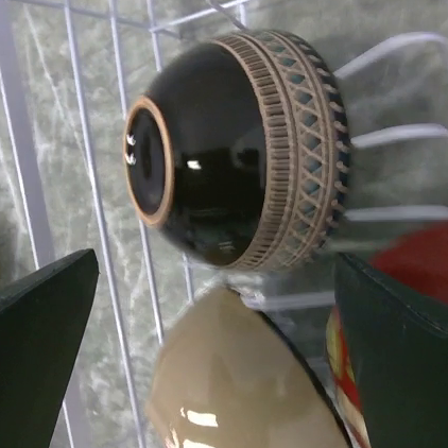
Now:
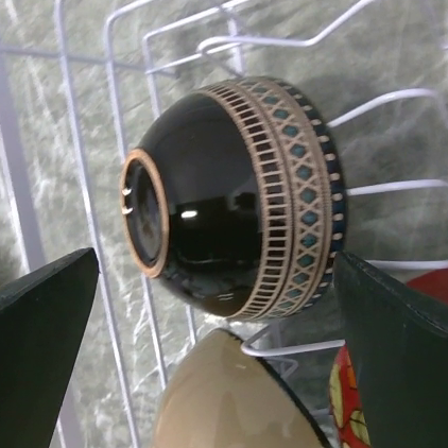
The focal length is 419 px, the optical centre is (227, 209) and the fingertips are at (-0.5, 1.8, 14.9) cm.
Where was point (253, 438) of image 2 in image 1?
[249, 396]
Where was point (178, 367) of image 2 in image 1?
[174, 330]
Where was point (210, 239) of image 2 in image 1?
[213, 189]
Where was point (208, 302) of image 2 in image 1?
[209, 252]
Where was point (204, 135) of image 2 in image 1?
[210, 83]
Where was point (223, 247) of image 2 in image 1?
[226, 198]
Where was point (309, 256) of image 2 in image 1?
[310, 203]
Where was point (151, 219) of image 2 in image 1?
[154, 168]
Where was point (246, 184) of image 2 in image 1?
[252, 131]
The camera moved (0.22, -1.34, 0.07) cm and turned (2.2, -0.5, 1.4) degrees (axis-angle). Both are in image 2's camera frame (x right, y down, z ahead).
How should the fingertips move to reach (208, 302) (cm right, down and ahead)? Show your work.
Match in image 1: (209, 252)
Lens distortion: small
Corrected for the turn = (209, 252) rotated by (-2.2, 0.5, -1.4) degrees = (214, 269)
Shift in y = 269 - 302 = -33 px
Pixels from centre = 269 - 209 = 60 px
Depth = (focal length · move down - pixels from centre · move ahead) / shift = (419 · (-1.34) - 60 · 0.07) / (-33) = (-561.46 - 4.2) / (-33) = -565.66 / (-33) = 17.1 cm
Right of the camera = (x - centre x) · depth / focal length = (208 - 227) · 17.1 / 419 = -0.8 cm
Down from the camera = (y - centre y) · depth / focal length = (302 - 209) · 17.1 / 419 = 3.8 cm
Offset = (right, down, depth) - fingertips = (-0.8, 3.8, 17.1) - (-0.5, 1.8, 14.9) = (-0.3, 2.0, 2.2) cm
Would the fingertips close on that exact spot? no
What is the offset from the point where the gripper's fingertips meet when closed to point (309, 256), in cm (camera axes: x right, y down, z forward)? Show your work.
Match in image 1: (310, 203)
Lens distortion: small
Corrected for the turn = (310, 203) rotated by (-2.2, 0.5, -1.4) degrees = (314, 217)
Shift in y = 217 - 256 = -39 px
Pixels from centre = 217 - 209 = 8 px
Depth = (focal length · move down - pixels from centre · move ahead) / shift = (419 · (-1.34) - 8 · 0.07) / (-39) = (-561.46 - 0.56) / (-39) = -562.02 / (-39) = 14.4 cm
Right of the camera = (x - centre x) · depth / focal length = (309 - 227) · 14.4 / 419 = 2.8 cm
Down from the camera = (y - centre y) · depth / focal length = (256 - 209) · 14.4 / 419 = 1.6 cm
Offset = (right, down, depth) - fingertips = (2.8, 1.6, 14.4) - (-0.5, 1.8, 14.9) = (3.3, -0.2, -0.5) cm
Would the fingertips close on that exact spot? maybe
